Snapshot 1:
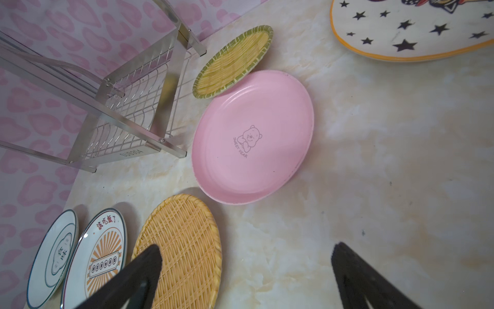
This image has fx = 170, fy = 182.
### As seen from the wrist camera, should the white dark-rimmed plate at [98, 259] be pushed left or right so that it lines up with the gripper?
right

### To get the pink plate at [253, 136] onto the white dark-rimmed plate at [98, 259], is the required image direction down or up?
down

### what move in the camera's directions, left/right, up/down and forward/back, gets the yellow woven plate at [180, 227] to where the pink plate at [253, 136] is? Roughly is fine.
right by 11 centimeters, up by 13 centimeters, forward by 0 centimeters

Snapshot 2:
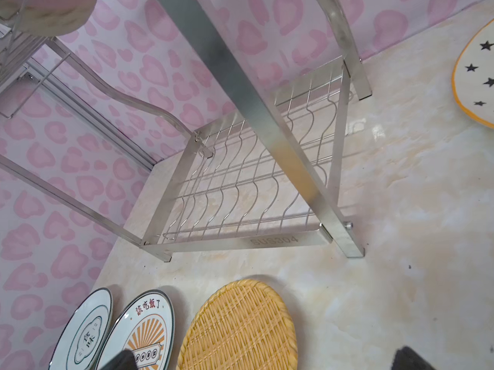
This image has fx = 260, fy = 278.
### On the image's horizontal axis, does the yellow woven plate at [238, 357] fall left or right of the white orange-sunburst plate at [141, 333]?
right

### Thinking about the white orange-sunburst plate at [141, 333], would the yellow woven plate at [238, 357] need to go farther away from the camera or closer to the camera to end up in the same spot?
farther

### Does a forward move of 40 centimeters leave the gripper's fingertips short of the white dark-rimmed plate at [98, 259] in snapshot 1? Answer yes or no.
no

